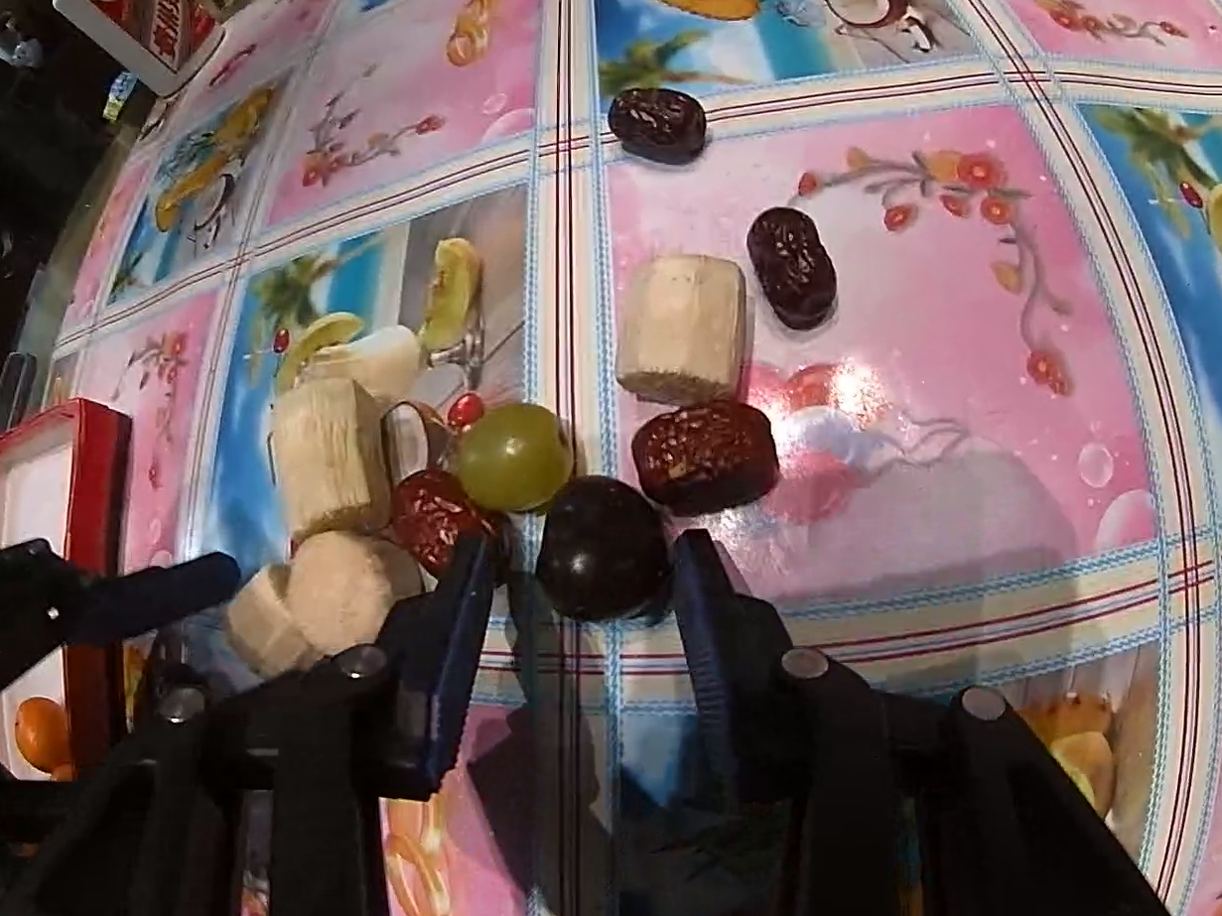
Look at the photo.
Before I do anything, I need to know how wide the green grape at <515, 460> is. Use cm. Reply in plain English. A gripper closing on the green grape at <515, 460> needs an opening of about 2.5 cm.
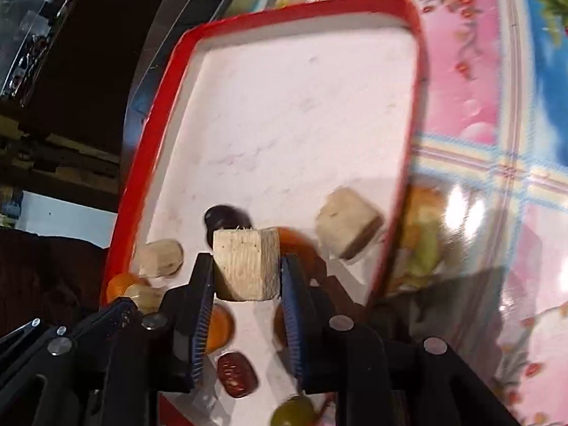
Before I do anything, I need to know how wide the beige chunk at <247, 255> is. Use cm. Reply in plain English. A gripper closing on the beige chunk at <247, 255> needs an opening of about 2.4 cm.
